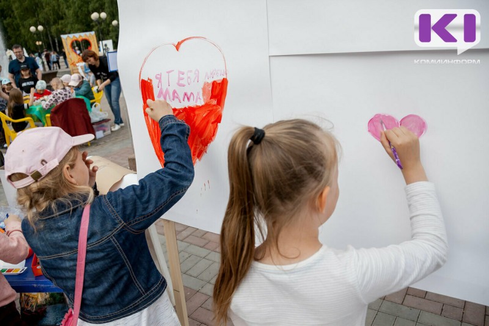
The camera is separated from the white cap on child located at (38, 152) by 1.555 meters.
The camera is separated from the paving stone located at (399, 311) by 2.497 meters.
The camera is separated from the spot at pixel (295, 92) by 1.496 meters.
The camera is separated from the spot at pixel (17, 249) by 1.857 meters.
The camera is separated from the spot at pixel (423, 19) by 1.275 meters.
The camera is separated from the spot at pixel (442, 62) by 1.290 meters.
